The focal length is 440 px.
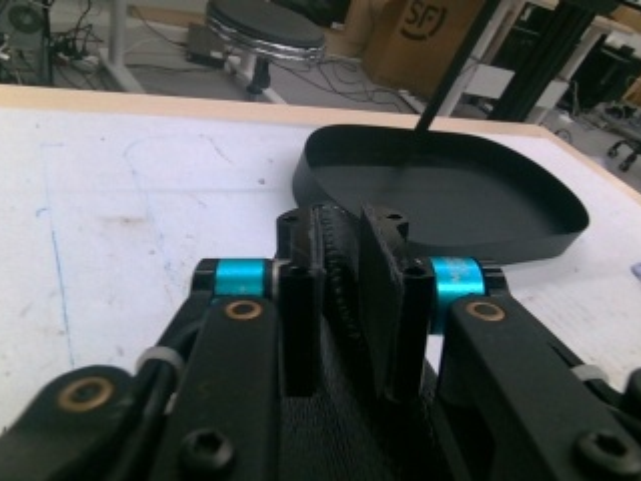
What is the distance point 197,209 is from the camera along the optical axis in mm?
284

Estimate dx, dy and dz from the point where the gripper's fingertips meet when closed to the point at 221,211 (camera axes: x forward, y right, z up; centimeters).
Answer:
(17.6, -7.1, 2.7)

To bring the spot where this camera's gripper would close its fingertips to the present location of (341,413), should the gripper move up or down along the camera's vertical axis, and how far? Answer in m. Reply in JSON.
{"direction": "down", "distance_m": 0.029}

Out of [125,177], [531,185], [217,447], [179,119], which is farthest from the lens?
[531,185]

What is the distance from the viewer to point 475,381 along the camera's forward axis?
0.063 meters

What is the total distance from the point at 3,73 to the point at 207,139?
1277 mm

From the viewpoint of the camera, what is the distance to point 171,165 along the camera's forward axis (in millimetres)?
309

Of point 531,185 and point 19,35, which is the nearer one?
point 531,185

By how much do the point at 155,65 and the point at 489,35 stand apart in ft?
5.087

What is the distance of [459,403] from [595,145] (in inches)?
137.67

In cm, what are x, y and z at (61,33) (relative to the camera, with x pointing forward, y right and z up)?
(161.0, -99.6, 79.5)

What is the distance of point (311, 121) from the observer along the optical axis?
44.0cm

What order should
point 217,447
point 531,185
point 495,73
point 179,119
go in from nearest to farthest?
point 217,447 → point 179,119 → point 531,185 → point 495,73

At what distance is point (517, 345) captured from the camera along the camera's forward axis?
6.5 centimetres

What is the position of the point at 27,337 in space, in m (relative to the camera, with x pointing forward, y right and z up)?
(0.184, -0.129, -0.043)

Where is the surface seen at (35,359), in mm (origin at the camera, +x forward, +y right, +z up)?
(178, -122, -51)

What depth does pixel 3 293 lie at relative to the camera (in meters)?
0.195

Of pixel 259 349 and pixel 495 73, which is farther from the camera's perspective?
pixel 495 73

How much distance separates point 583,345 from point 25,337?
341 mm

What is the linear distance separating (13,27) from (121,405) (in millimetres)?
1584

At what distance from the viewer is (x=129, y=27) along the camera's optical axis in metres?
2.059

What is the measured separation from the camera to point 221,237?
0.891 ft

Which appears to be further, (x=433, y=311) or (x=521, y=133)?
(x=521, y=133)

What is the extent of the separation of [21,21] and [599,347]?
1568 millimetres

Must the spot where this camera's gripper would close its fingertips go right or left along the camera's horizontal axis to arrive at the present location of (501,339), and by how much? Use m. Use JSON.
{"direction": "right", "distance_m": 0.023}

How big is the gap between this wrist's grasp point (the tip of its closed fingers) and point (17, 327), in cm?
15.9

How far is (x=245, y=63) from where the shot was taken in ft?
6.519
